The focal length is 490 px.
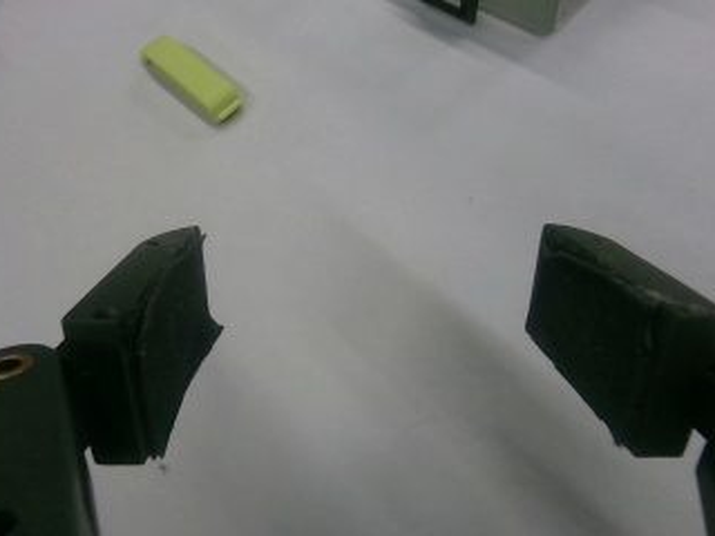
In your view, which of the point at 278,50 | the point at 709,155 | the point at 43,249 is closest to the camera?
the point at 709,155

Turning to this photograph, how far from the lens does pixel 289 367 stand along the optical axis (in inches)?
5.55

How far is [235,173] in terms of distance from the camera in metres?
0.175

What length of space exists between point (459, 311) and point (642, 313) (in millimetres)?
67

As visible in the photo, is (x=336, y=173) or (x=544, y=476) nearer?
(x=544, y=476)

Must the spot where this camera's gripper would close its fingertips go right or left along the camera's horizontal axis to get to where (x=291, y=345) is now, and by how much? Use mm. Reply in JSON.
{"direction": "left", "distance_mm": 23}

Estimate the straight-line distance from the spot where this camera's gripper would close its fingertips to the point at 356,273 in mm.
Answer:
38

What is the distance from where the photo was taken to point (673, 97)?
15.7 centimetres

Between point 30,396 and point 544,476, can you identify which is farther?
point 544,476

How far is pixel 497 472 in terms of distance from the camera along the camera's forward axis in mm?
121

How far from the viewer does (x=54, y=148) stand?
0.653ft

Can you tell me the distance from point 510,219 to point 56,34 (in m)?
0.237

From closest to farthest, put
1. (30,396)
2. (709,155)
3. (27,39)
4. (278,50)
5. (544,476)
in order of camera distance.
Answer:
(30,396)
(544,476)
(709,155)
(278,50)
(27,39)

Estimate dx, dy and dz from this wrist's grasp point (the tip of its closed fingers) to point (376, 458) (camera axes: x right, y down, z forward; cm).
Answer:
(0.1, 4.3, 1.4)

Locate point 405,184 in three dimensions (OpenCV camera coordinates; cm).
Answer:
(1.6, -2.8, 16.1)

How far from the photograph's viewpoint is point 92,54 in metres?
0.221

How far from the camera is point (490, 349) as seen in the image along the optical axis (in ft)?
0.439

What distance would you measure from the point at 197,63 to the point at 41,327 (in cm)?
11.4

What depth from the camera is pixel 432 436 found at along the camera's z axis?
127 millimetres

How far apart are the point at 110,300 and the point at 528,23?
17.0cm

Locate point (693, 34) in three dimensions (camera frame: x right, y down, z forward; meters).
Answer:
(0.111, -0.077, 0.165)

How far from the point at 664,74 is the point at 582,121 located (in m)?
0.031

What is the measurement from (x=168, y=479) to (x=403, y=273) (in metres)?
0.089

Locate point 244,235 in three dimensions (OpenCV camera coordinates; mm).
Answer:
(-38, -11, 163)

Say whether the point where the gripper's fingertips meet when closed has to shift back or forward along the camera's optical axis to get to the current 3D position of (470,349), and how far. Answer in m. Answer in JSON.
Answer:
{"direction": "forward", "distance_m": 0.022}

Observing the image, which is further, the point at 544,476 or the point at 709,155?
the point at 709,155

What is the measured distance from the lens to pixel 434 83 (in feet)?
0.579
